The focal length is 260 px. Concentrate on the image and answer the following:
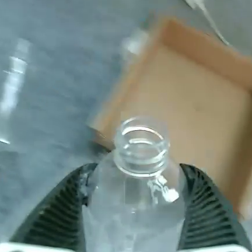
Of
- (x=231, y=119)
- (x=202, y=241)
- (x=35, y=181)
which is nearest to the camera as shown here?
(x=202, y=241)

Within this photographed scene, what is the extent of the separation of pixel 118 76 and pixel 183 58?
0.275 feet

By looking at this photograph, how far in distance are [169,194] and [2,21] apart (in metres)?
0.303

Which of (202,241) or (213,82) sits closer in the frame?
(202,241)

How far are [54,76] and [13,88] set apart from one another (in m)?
0.045

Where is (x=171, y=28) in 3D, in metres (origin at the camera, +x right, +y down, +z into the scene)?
(0.051, -0.110, 0.291)

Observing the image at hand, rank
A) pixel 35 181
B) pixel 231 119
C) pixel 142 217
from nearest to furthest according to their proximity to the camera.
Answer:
pixel 142 217 → pixel 35 181 → pixel 231 119

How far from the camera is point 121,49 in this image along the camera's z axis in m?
0.315

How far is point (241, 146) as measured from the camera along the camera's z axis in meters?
0.287

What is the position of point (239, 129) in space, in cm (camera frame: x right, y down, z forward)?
(12.9, 0.4, 29.3)

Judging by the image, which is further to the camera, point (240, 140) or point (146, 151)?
point (240, 140)

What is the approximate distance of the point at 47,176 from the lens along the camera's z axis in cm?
27.1

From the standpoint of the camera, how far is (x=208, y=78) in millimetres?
309

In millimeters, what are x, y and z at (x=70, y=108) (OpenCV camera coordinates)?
(-60, -19, 293)

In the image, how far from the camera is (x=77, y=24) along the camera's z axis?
1.048 feet

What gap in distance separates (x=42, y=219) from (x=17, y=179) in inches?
7.81

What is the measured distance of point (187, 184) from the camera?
0.110 m

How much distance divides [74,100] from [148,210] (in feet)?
0.697

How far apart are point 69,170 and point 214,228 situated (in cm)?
20.7

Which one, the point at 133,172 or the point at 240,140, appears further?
the point at 240,140

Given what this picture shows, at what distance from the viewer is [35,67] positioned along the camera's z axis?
0.991ft

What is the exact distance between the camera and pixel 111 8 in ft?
1.081

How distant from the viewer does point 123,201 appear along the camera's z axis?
0.103 m
